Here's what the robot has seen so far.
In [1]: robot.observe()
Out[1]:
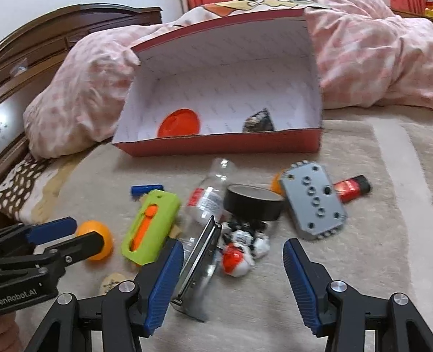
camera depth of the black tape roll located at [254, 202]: 158mm
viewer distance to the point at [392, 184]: 169mm
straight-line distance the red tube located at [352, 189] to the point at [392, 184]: 51mm
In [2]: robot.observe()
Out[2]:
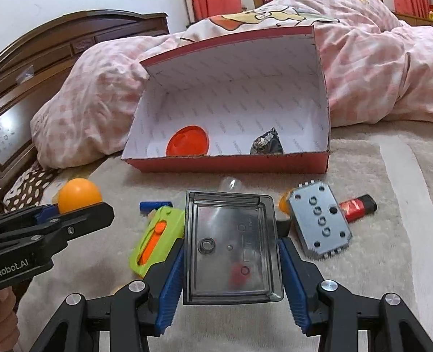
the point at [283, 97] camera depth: 296mm
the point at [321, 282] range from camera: 72mm
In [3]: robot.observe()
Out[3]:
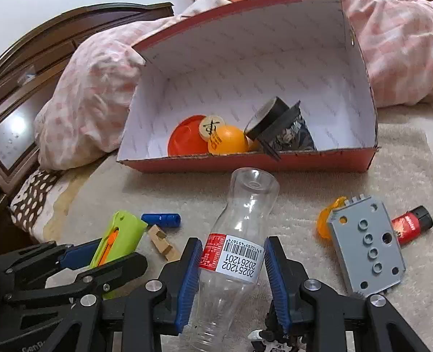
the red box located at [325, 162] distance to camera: 164mm
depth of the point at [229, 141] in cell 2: 305mm
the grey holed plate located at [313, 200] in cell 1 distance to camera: 167mm
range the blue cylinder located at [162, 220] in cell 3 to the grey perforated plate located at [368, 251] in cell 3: 171mm
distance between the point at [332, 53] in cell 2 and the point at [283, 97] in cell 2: 111mm
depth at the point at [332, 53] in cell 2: 265mm
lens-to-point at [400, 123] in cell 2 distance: 266mm
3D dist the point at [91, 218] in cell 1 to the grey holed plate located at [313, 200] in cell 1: 260mm
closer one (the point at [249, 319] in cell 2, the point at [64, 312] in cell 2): the point at [64, 312] in cell 2
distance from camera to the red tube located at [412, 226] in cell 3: 107mm
